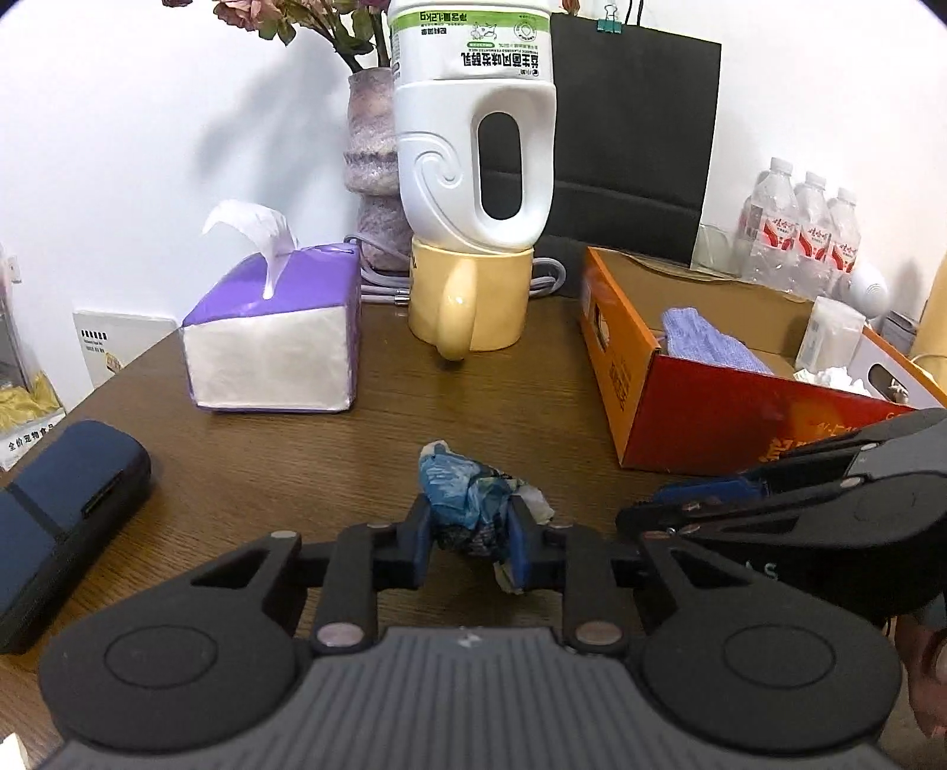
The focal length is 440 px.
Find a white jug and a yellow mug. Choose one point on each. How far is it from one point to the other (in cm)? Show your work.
White jug: at (465, 63), depth: about 22.1 cm
Yellow mug: at (468, 300), depth: about 26.8 cm
Offset across the image: about 15.1 cm
Depth offset = 26.8 - 22.1 = 4.7 cm
Straight-line distance = sqrt(offset across the image^2 + depth offset^2) = sqrt(15.1^2 + 4.7^2) = 15.8 cm
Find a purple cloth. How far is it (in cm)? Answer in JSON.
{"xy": [692, 338], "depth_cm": 33.6}
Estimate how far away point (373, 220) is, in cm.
46.7
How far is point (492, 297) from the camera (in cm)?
30.9
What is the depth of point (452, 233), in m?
0.288
